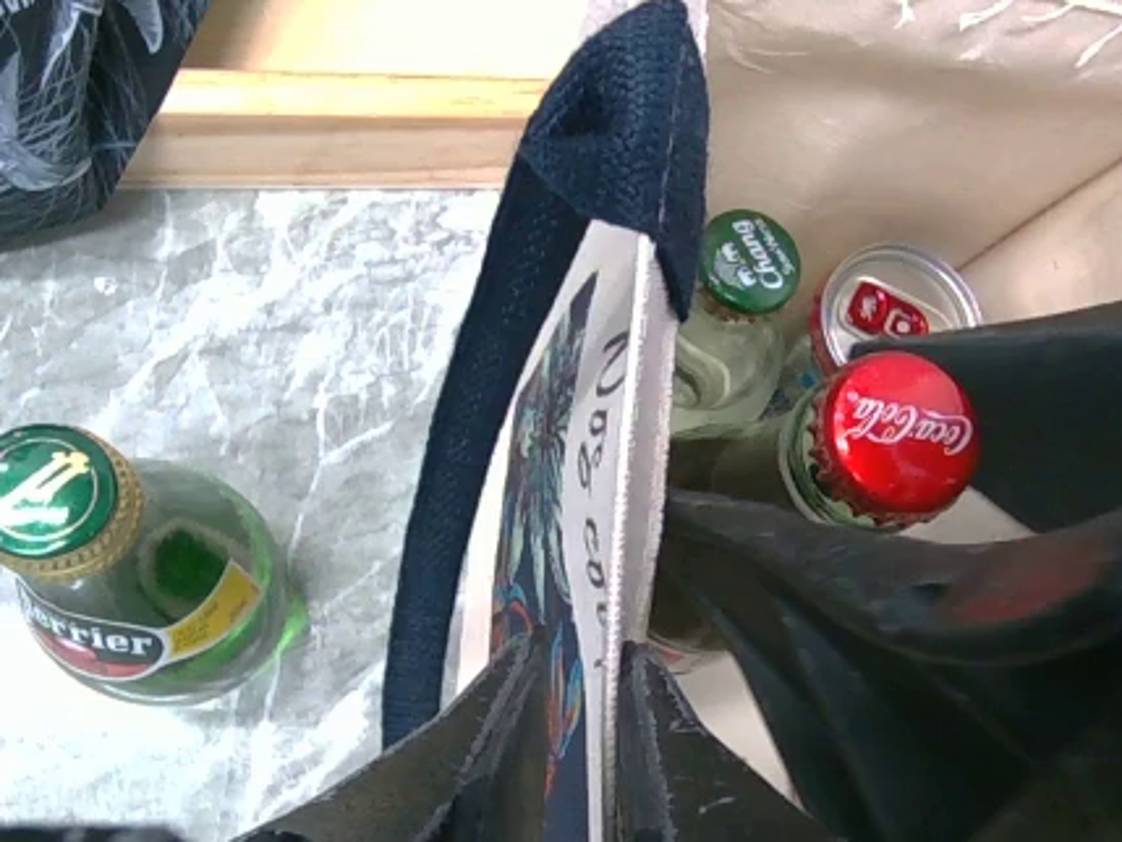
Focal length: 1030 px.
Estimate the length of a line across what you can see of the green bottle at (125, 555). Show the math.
Physical span ≈ 6.1 cm
Opposite edges: (25, 616), (234, 491)
Span in pixels = √((234 − 25)² + (616 − 491)²) = 244 px
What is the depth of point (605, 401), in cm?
14.7
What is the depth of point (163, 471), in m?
0.25
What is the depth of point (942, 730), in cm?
13.5
